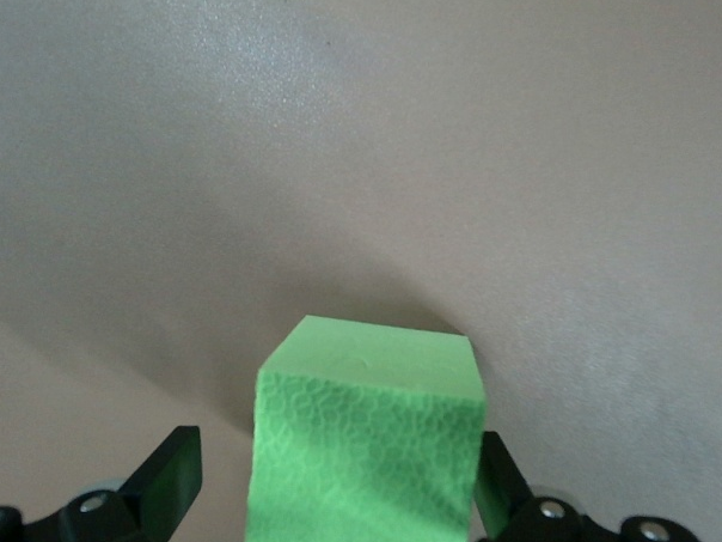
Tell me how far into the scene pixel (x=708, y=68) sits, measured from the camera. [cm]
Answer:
15.0 cm.
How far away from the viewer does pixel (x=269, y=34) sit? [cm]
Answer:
16.0 cm.
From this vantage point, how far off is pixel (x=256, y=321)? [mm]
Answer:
173 mm.
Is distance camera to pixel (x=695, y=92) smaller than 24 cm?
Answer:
Yes.
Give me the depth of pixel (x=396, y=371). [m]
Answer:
0.123 m.
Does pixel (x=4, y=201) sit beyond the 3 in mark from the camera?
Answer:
Yes.
